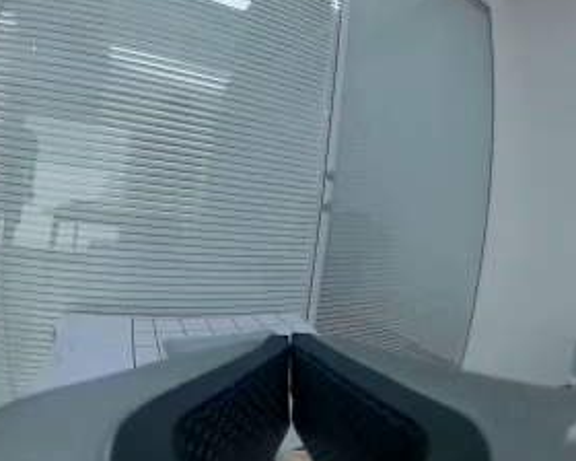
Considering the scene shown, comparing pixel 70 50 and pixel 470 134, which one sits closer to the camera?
pixel 70 50

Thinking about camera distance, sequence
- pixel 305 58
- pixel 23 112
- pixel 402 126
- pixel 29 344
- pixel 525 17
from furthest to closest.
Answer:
pixel 525 17 > pixel 402 126 > pixel 305 58 > pixel 29 344 > pixel 23 112

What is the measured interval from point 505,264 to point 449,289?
0.428 metres

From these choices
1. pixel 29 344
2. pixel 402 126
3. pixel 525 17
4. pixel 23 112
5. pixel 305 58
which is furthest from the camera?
pixel 525 17

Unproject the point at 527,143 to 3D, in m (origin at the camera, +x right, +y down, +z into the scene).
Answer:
(1.307, -0.440, 1.382)

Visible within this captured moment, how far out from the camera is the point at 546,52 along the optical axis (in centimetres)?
124.7

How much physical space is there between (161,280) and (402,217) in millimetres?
888

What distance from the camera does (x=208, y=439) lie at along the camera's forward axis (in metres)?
0.072

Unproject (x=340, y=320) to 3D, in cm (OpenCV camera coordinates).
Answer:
(18.7, 32.7, 111.1)

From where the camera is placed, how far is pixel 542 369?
4.103 feet

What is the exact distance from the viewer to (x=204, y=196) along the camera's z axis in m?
0.854

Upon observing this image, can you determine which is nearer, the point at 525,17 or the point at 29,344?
the point at 29,344

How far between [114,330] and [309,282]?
0.601 meters

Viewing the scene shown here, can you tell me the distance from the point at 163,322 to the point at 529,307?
5.416 feet

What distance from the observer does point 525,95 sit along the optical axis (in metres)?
1.379

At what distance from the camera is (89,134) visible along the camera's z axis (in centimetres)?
69.9

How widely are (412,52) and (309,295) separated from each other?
3.488ft

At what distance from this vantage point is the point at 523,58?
1367 millimetres

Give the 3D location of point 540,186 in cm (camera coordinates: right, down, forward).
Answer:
(130.6, -19.2, 132.8)

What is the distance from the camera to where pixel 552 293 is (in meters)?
1.255

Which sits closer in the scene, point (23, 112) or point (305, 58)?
point (23, 112)

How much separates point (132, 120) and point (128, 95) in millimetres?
68

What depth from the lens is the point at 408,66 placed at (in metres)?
1.108
